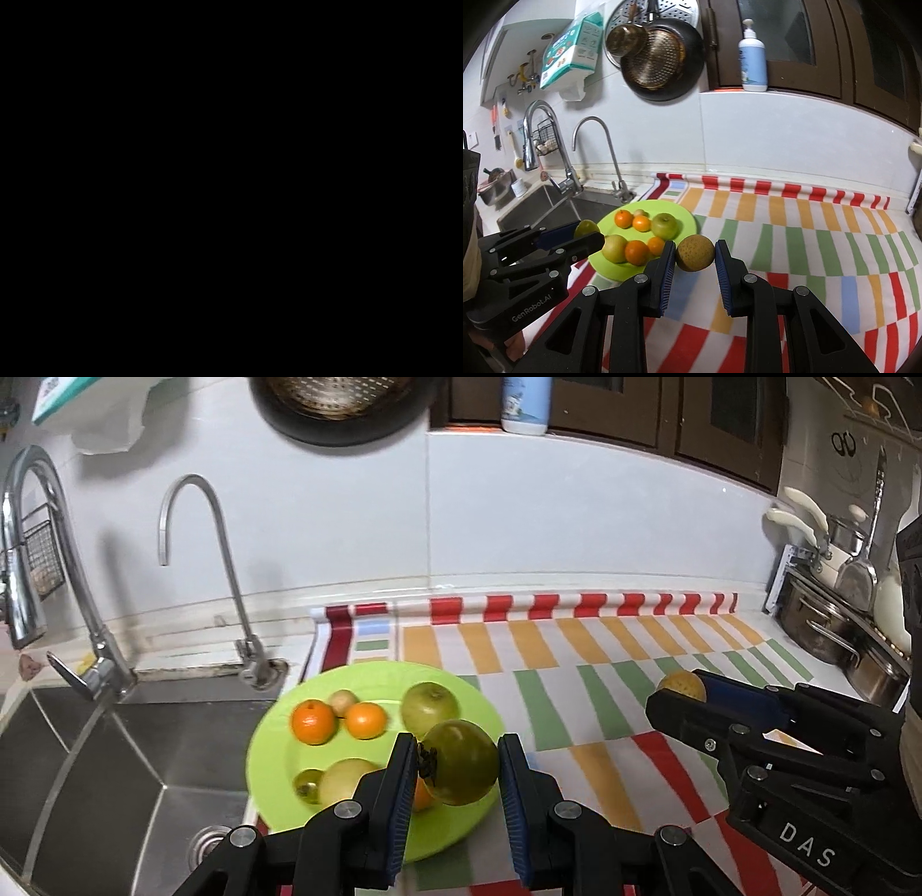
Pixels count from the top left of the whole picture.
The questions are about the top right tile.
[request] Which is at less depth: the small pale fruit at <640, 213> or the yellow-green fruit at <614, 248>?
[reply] yellow-green fruit
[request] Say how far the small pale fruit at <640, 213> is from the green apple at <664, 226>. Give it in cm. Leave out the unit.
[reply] 9.2
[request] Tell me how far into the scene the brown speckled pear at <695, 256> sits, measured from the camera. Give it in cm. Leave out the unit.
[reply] 10.2
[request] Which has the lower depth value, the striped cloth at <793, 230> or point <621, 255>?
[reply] point <621, 255>
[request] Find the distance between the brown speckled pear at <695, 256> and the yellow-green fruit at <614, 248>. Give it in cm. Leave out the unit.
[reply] 21.1
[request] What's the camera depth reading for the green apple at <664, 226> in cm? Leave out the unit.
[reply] 29.8
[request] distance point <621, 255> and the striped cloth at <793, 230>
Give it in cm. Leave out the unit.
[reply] 32.2
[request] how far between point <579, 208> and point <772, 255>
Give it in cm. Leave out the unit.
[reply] 56.0
